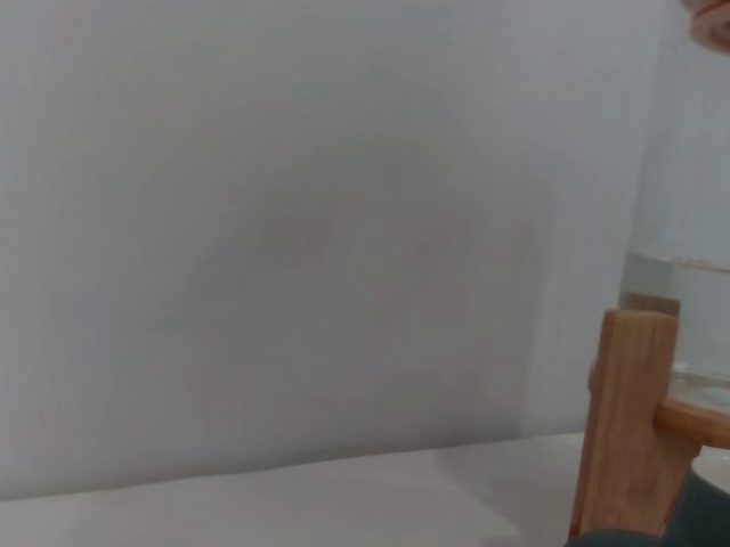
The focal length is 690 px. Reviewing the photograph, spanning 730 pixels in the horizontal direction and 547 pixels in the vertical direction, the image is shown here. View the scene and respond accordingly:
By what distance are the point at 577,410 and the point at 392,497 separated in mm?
244

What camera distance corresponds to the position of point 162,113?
381mm

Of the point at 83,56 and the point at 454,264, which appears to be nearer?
the point at 83,56

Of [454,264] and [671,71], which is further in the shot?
[454,264]

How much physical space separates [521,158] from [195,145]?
9.52 inches

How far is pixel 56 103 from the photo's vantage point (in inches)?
14.00

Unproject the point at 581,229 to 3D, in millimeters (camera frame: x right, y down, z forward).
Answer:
(178, -37, 557)

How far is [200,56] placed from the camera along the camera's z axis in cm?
38.4

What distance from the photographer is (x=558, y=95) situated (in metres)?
0.52

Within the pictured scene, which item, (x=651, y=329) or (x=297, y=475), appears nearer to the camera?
(x=651, y=329)

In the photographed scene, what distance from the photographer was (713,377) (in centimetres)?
32.5

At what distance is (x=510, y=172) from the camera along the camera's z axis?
1.665ft

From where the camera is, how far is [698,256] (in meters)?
0.33

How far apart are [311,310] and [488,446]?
19.0cm

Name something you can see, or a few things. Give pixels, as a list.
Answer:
- cup (707, 516)

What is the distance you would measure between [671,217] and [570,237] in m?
0.21

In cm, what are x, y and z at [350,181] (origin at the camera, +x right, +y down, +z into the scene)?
(-0.4, -6.1, 44.5)

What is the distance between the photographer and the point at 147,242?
15.42 inches
